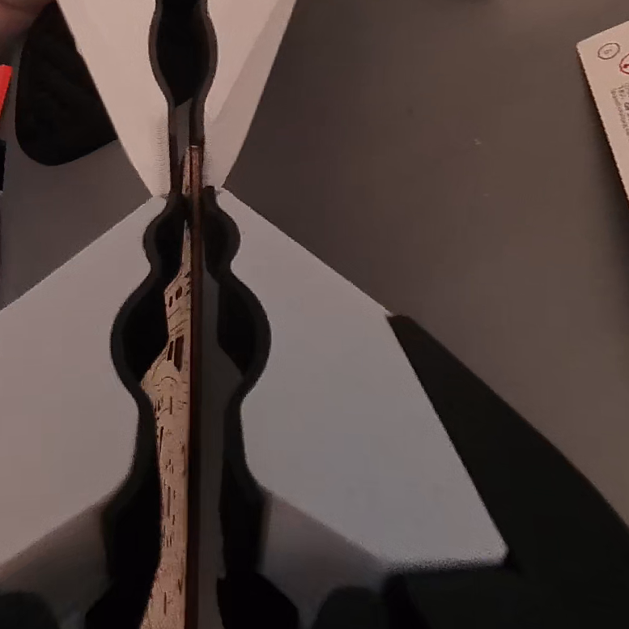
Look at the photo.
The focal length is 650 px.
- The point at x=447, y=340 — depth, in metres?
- 0.246m.
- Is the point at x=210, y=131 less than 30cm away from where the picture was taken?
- Yep.
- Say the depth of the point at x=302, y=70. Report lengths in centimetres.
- 30.3cm.
